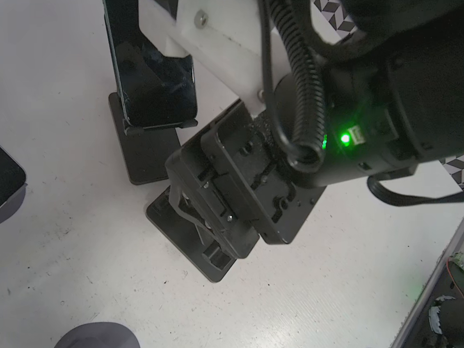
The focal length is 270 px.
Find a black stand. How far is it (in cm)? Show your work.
Position in the image: (163, 215)
Endpoints: (155, 199), (224, 275)
Size in pixels = sqrt((224 - 155)^2 + (275 - 199)^2) = 103 px
Real size: about 11.5 cm
Depth = focal length * real size / size in pixels = 270 * 11.5 / 103 = 30.1 cm
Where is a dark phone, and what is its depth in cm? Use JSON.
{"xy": [155, 80], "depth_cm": 26.5}
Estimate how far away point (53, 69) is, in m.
0.339
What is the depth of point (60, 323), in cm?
26.3
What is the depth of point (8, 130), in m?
0.300
